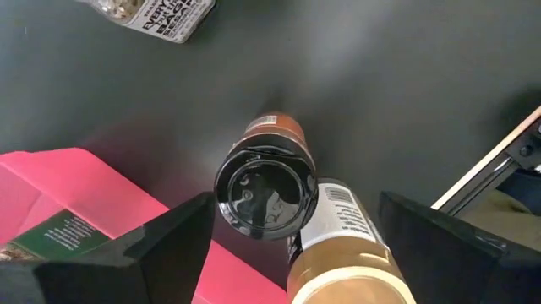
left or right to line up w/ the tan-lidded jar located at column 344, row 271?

right

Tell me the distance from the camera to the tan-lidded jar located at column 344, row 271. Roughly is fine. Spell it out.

twelve centimetres

